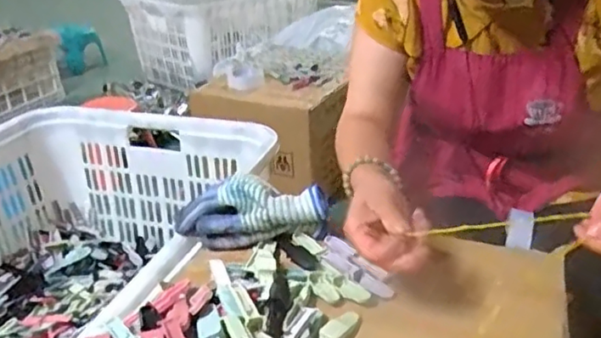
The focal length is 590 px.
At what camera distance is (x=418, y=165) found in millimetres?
991

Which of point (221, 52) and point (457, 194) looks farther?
point (221, 52)

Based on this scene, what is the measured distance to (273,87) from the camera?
5.501 feet

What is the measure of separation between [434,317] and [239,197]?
287 mm

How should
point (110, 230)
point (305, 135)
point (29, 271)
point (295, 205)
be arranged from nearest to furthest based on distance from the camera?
point (295, 205) < point (29, 271) < point (110, 230) < point (305, 135)

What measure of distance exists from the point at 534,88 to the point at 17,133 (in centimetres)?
99.6

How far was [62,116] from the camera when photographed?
128.1 centimetres

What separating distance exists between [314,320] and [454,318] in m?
0.15

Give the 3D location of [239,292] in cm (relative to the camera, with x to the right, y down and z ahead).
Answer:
(-6.3, 12.8, 61.7)

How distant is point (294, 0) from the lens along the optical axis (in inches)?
111.90

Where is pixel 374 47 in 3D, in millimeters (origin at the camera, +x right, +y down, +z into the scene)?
(109, -178, 874)

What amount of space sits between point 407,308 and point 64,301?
0.80 metres

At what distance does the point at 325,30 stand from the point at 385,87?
4.966 feet

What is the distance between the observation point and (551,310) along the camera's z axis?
626 millimetres

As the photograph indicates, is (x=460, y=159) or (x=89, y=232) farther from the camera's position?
(x=89, y=232)

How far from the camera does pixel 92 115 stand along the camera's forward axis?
4.236 feet

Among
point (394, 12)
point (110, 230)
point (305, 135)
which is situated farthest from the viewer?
point (305, 135)

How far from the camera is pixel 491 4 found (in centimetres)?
82.7

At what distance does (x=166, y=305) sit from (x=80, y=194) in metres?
0.80

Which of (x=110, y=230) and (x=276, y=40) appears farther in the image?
(x=276, y=40)

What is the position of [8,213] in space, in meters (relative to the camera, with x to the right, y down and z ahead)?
(-0.602, 0.092, 1.223)

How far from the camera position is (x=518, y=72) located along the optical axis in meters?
0.83

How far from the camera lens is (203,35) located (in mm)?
2357
